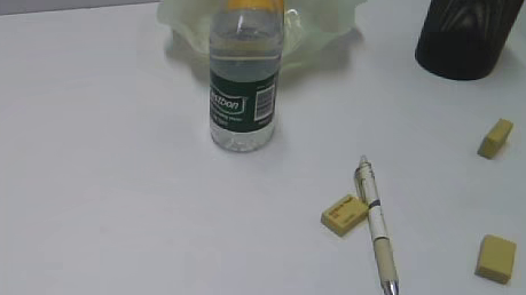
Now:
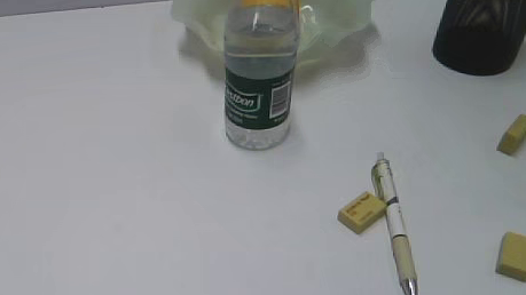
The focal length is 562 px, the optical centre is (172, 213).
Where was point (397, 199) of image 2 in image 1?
[379, 202]
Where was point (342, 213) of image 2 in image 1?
[325, 215]
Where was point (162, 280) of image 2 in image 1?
[146, 282]
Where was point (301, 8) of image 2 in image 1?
[287, 12]
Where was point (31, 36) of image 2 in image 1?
[16, 36]
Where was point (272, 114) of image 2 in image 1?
[256, 117]
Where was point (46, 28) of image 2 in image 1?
[31, 28]
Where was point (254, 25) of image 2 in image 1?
[239, 28]
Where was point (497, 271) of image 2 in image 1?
[477, 273]
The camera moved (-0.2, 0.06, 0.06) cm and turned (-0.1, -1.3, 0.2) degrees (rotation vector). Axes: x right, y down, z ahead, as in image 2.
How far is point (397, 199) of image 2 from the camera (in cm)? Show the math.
In image 1: (379, 202)
Lens distortion: small
Without the rotation = (379, 202) rotated by (0.1, 1.3, -0.2) degrees = (394, 200)
Shift in x = 394 − 397 = -3 px, too small to triangulate
Depth ≈ 45.3 cm
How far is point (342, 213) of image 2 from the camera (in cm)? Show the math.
In image 1: (325, 215)
Lens distortion: small
Without the rotation = (325, 215) rotated by (0.1, 1.3, -0.2) degrees = (339, 213)
Shift in x = 339 − 342 = -3 px, too small to triangulate
Depth ≈ 43.7 cm
